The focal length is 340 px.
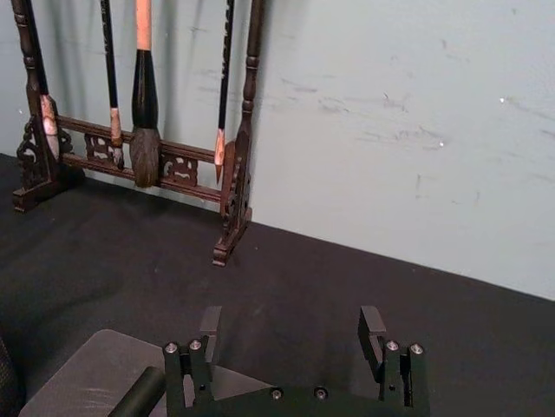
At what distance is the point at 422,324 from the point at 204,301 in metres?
0.211

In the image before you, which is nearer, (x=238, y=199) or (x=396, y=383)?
(x=396, y=383)

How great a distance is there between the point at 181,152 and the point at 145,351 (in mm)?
200

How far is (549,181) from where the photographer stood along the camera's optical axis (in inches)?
13.13

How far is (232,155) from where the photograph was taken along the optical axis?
13.92 inches

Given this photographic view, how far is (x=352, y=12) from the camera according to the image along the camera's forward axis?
0.315 metres

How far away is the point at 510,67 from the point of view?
301 millimetres

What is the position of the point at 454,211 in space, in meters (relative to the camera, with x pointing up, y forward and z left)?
(-0.003, 0.372, -0.197)

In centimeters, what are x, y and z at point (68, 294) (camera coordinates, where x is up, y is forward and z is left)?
(-7.8, 30.5, 18.7)

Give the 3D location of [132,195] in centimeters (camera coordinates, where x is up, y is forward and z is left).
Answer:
(1.9, 46.7, 19.6)

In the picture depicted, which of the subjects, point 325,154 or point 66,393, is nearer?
point 66,393

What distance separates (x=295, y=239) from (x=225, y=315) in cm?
15.0

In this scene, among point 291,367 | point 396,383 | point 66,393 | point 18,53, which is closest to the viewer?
point 396,383

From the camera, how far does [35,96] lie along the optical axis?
373 millimetres

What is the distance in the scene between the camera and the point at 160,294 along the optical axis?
12.61 inches

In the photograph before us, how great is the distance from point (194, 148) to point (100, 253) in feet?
0.487

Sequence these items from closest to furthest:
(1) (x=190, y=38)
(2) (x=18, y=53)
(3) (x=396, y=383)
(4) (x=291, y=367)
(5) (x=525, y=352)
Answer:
(3) (x=396, y=383)
(4) (x=291, y=367)
(5) (x=525, y=352)
(1) (x=190, y=38)
(2) (x=18, y=53)

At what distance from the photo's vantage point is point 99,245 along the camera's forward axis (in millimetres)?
369

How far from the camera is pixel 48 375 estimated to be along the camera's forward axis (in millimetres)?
241

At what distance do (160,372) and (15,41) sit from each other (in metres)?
0.456

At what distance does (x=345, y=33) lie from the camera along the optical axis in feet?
1.064

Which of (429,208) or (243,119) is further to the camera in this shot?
(429,208)
